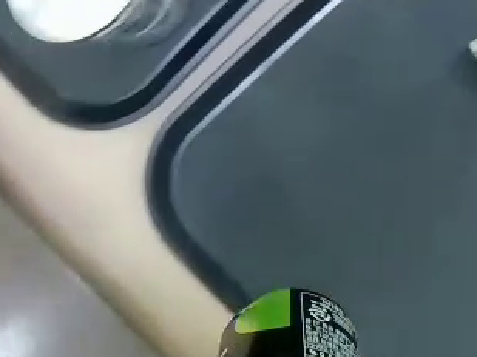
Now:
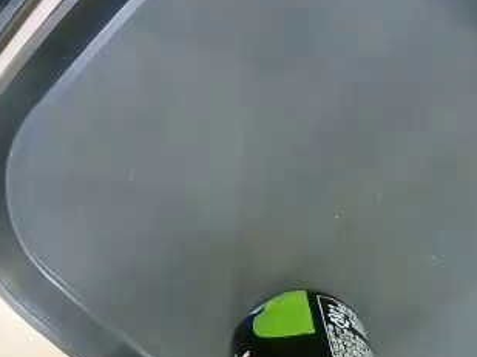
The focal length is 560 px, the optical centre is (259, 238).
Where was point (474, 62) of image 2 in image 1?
[465, 111]
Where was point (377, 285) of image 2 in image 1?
[402, 249]
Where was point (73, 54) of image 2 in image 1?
[223, 96]
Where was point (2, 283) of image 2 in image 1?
[164, 239]
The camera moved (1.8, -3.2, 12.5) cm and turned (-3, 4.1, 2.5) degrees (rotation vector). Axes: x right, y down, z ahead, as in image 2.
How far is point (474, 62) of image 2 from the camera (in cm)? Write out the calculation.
Same point in image 1: (465, 111)
Lens distortion: too large to triangulate
Estimated depth ≈ 18.1 cm
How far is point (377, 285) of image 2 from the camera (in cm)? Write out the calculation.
Same point in image 1: (402, 249)
Lens distortion: small
Without the rotation = (402, 249) rotated by (3, -4.1, -2.5) degrees = (360, 214)
Shift in y = 214 − 285 = -71 px
Pixels from centre = 214 − 238 = -24 px
Depth = (focal length × move down − pixels from centre × move ahead) / shift = (560 × (-3.2) − (-24) × 12.5) / (-71) = (-1792 − (-300)) / (-71) = -1492 / (-71) = 21.0 cm
